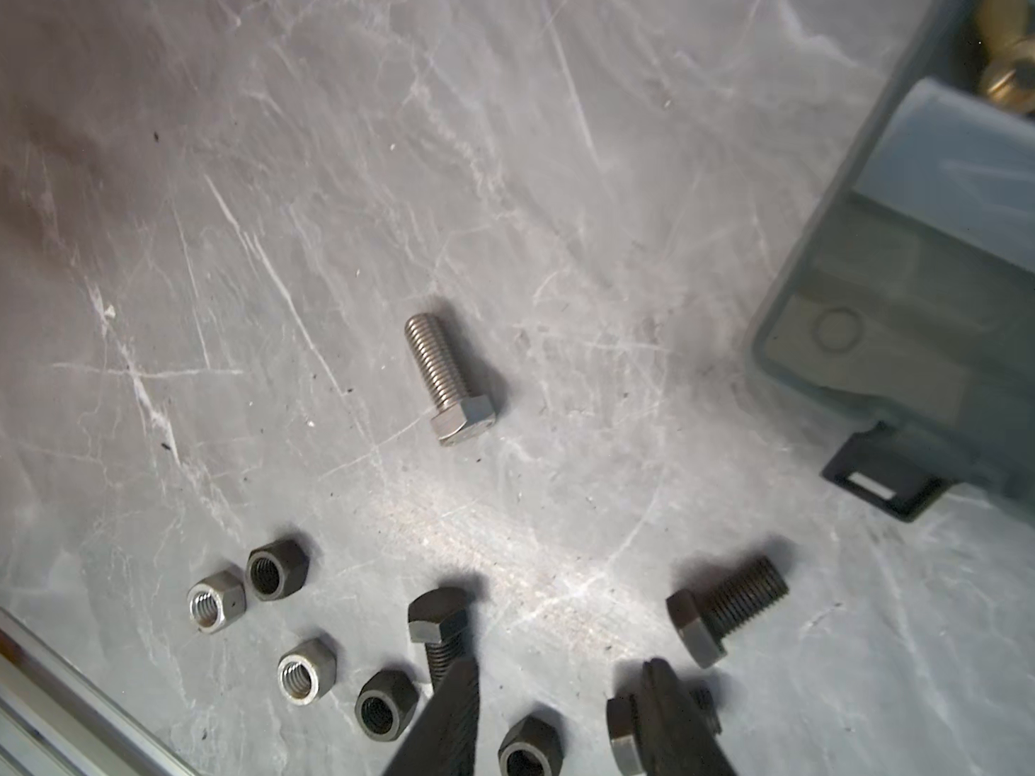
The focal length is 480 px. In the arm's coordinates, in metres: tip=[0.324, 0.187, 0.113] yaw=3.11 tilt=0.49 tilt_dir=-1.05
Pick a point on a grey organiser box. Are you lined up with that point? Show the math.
Grey organiser box: pixel (997, 383)
Where the gripper would land: (621, 532)
Offset right in the picture ≈ 0.120 m
Offset up in the picture ≈ 0.056 m
Picture right, in the arm's axes = (cos(yaw), sin(yaw)) = (cos(3.11), sin(3.11)) = (-1.000, 0.032)
Picture up, in the arm's axes = (-sin(yaw), cos(yaw)) = (-0.032, -1.000)
Move = offset right × picture right + offset up × picture up = 0.120 × (-1.000, 0.032) + 0.056 × (-0.032, -1.000) = (-0.122, -0.052) m
Goal = tip + move = (0.324, 0.187) + (-0.122, -0.052) = (0.202, 0.135) m
Length of the move = √((-0.122)² + (-0.052)²) = 0.133 m
Lined up (within 0.02 m)? 0.133 ≥ 0.02, so no
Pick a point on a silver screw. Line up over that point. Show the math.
Silver screw: pixel (449, 379)
Where the gripper would land: (621, 532)
Offset right in the picture ≈ -0.066 m
Offset up in the picture ≈ 0.057 m
Picture right, in the arm's axes = (cos(yaw), sin(yaw)) = (cos(3.11), sin(3.11)) = (-1.000, 0.032)
Picture up, in the arm's axes = (-sin(yaw), cos(yaw)) = (-0.032, -1.000)
Move = offset right × picture right + offset up × picture up = -0.066 × (-1.000, 0.032) + 0.057 × (-0.032, -1.000) = (0.064, -0.059) m
Goal = tip + move = (0.324, 0.187) + (0.064, -0.059) = (0.388, 0.128) m
Length of the move = √(0.064² + (-0.059)²) = 0.087 m
Lined up before the move (within 0.02 m)? 0.087 ≥ 0.02, so no
